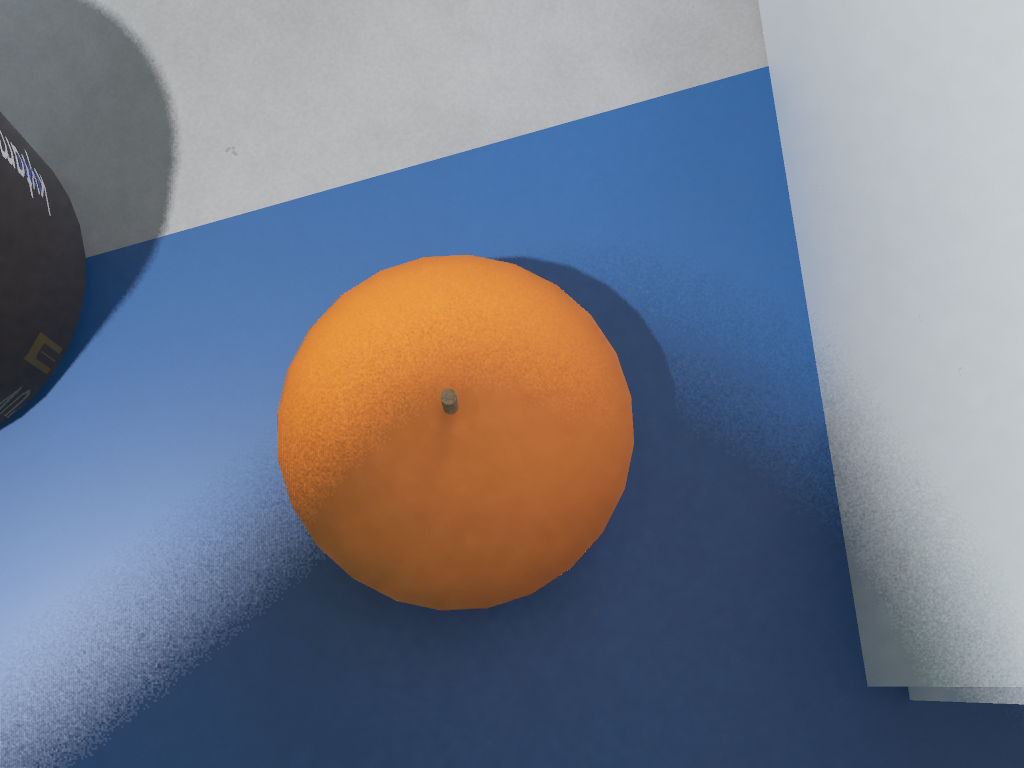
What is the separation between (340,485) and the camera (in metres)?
0.289

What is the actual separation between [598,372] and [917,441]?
5.4cm

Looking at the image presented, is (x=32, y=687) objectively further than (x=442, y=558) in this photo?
Yes

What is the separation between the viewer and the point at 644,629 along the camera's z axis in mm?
335

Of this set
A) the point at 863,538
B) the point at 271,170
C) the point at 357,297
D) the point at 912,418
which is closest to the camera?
the point at 912,418

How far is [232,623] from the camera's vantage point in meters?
0.335

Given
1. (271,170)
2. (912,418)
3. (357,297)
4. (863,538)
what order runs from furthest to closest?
(271,170) → (863,538) → (357,297) → (912,418)

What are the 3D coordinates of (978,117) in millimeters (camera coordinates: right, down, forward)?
(58, -33, 221)

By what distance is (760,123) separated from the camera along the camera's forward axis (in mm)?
352

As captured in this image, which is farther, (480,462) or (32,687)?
(32,687)

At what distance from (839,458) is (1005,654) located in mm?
97

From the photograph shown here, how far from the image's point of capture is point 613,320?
345 millimetres

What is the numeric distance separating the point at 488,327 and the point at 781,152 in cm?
9.2

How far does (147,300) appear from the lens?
0.346m

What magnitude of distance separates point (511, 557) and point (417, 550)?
1.5 centimetres

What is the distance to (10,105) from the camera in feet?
1.158

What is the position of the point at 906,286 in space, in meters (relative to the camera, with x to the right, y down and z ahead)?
(0.059, -0.015, 0.267)

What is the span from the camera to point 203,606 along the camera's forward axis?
0.336 meters

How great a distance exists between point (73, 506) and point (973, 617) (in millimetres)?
172

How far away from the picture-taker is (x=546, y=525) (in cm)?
29.0

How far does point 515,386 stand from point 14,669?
118mm

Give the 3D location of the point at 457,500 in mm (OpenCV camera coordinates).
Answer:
(-9, 19, 285)

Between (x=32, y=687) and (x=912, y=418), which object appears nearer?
(x=912, y=418)
